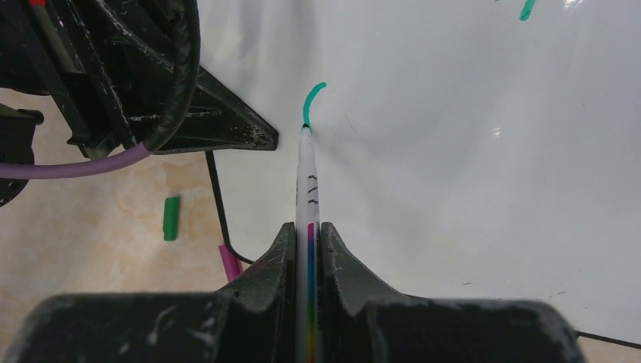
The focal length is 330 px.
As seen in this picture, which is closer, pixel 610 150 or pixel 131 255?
pixel 610 150

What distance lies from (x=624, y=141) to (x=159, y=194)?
13.56 inches

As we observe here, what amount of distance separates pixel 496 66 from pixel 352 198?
11.0 centimetres

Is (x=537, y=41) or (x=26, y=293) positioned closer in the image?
(x=537, y=41)

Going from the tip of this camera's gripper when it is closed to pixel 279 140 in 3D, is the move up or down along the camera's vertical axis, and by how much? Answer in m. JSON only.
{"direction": "up", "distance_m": 0.046}

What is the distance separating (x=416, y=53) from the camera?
0.145 meters

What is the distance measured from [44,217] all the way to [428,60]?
381mm

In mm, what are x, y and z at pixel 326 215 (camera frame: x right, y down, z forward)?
(4, 22, 231)

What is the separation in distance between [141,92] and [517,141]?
197 mm

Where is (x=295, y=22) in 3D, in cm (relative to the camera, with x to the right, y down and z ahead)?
(-1.1, -7.3, 14.7)

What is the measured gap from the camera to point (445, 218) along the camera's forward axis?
0.210 meters

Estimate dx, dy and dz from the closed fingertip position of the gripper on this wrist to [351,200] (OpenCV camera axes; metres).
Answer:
(0.024, -0.009, 0.067)

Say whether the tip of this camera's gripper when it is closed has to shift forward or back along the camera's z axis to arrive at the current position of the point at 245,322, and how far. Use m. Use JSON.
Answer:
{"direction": "back", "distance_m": 0.112}

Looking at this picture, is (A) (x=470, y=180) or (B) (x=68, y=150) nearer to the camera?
(A) (x=470, y=180)

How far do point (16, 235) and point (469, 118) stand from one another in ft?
1.383

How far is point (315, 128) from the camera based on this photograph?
0.184 meters

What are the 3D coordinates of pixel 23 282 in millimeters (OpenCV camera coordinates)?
(-297, 98, 322)

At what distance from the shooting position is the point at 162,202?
0.317m

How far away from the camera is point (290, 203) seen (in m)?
0.230

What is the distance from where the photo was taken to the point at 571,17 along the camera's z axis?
4.85 inches

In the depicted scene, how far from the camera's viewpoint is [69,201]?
0.322m

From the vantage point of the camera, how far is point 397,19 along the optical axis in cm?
13.7

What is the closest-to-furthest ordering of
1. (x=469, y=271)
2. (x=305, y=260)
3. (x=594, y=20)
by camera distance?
1. (x=305, y=260)
2. (x=594, y=20)
3. (x=469, y=271)

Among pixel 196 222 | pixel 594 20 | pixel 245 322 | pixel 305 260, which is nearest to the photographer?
pixel 245 322

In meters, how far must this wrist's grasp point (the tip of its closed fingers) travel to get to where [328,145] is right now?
0.060

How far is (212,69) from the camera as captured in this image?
6.76 inches

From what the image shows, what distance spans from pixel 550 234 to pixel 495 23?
13.9 cm
